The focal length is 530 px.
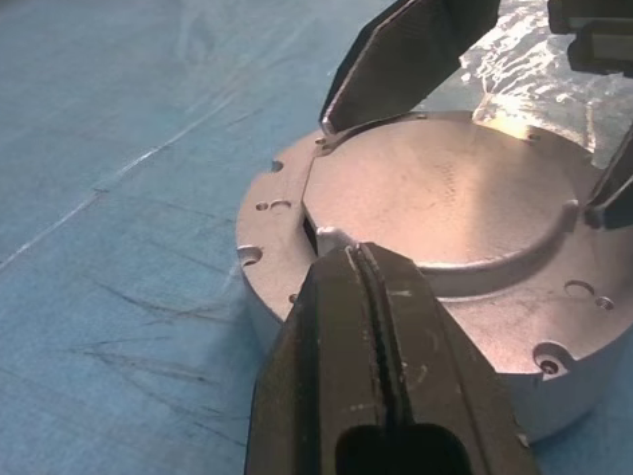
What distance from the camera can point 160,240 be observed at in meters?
0.173

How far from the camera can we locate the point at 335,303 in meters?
0.078

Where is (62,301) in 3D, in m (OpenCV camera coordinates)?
(-0.076, 0.019, 0.154)

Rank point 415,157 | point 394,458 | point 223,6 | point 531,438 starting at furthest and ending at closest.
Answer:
point 223,6 > point 415,157 > point 531,438 > point 394,458

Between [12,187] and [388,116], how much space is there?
0.152 m

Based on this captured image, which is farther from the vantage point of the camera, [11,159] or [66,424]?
[11,159]

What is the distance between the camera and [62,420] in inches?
4.86

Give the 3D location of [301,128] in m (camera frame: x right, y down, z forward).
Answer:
(-0.007, -0.047, 0.228)

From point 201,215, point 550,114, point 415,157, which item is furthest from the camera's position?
point 550,114

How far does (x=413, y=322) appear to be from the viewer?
0.071m

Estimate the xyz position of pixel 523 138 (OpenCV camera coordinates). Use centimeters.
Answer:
(5.2, -2.5, 13.3)

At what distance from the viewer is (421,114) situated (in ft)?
0.482

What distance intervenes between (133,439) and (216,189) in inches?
3.88

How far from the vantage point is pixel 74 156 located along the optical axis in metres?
0.219

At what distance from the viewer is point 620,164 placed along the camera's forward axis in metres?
0.094

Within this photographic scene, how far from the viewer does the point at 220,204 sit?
18.7 cm

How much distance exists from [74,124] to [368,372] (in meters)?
0.225

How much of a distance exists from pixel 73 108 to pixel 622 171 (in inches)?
9.67

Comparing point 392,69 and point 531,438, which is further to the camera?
point 392,69

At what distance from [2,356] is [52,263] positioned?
1.44 inches

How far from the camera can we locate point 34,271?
0.164 m

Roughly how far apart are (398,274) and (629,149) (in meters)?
0.047
